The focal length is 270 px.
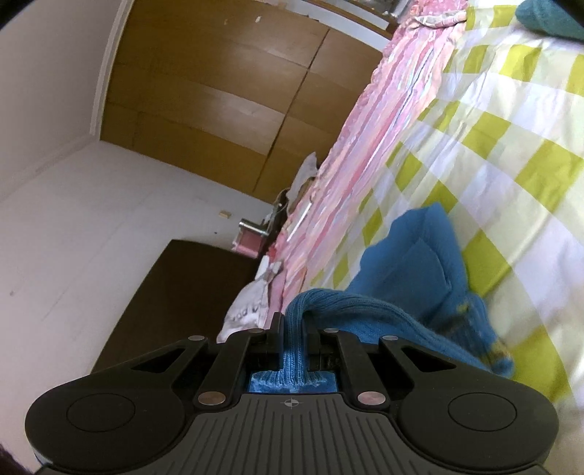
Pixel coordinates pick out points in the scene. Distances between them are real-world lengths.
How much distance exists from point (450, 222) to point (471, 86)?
21.7 cm

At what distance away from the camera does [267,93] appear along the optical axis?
1.960m

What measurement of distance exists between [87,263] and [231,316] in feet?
3.440

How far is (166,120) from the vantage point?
213.9 cm

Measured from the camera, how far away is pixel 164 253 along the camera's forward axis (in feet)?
5.159

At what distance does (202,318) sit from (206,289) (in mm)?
189

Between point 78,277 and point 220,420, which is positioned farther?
point 78,277

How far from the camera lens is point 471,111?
26.4 cm

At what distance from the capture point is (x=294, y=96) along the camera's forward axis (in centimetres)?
196.3

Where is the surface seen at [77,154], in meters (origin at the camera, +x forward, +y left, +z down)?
(1.940, 2.130, -0.977)

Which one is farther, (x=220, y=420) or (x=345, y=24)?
(x=345, y=24)

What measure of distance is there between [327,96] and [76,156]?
2418 millimetres

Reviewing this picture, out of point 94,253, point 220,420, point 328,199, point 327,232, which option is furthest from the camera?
point 94,253

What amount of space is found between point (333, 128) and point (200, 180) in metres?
1.324

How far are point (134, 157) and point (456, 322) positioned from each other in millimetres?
2900

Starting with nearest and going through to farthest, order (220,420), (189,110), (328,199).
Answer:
1. (220,420)
2. (328,199)
3. (189,110)

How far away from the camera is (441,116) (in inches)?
13.25

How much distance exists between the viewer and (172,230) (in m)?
1.824

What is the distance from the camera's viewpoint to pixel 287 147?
7.341 ft

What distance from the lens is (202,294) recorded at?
4.692ft

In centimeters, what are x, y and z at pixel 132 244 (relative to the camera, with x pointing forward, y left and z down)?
(157.7, 105.3, -5.6)

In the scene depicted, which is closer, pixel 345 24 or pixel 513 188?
pixel 513 188

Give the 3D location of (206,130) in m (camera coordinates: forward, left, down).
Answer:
(2.194, 0.772, -1.101)
